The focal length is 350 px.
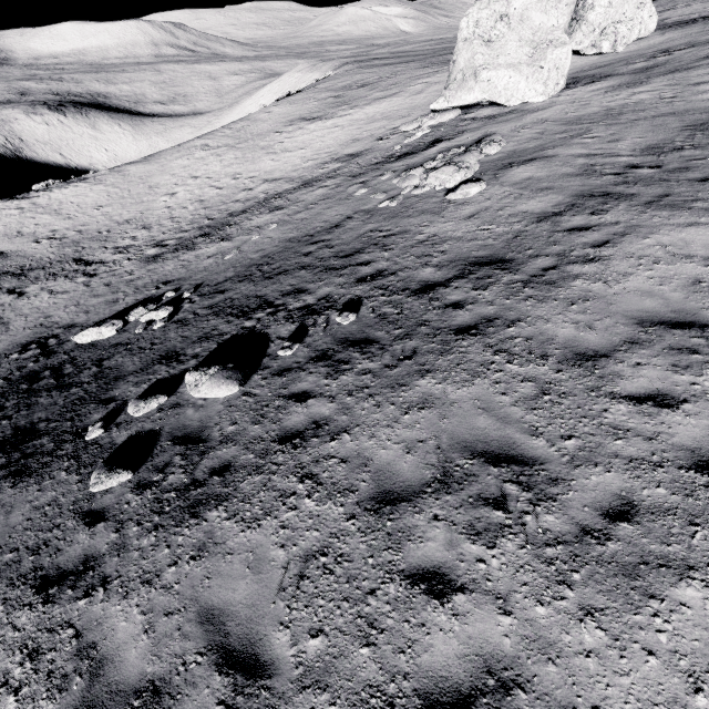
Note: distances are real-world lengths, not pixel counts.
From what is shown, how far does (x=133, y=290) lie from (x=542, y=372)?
19.2 meters

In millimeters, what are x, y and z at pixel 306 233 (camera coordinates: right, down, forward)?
(-2190, -5512, 16109)

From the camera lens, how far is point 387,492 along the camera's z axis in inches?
202

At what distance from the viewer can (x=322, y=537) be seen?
15.9ft

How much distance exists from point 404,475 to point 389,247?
331 inches

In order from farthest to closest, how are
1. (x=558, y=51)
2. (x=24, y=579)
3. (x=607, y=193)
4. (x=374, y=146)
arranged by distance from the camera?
(x=374, y=146) → (x=558, y=51) → (x=607, y=193) → (x=24, y=579)

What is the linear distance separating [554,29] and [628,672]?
28662 millimetres

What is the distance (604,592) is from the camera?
3684mm

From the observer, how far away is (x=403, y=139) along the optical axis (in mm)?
22891

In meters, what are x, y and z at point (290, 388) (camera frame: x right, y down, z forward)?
(-1.37, 0.73, 7.63)

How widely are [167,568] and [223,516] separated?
95 cm

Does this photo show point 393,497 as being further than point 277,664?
Yes

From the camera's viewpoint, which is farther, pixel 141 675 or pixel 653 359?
pixel 653 359

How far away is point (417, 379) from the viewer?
6.70m

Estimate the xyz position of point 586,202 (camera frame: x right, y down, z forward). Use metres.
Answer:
(6.51, -4.27, 9.95)

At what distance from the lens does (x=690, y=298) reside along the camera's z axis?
6488 millimetres

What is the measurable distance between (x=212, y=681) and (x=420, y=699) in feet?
7.56

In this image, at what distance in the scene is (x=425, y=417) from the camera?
5.98 metres

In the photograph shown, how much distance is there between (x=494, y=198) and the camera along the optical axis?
11.8 metres

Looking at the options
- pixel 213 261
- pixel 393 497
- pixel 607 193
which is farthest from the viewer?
pixel 213 261

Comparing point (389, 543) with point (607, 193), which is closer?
point (389, 543)

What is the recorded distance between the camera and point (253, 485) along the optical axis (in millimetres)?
5820

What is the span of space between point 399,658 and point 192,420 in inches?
235
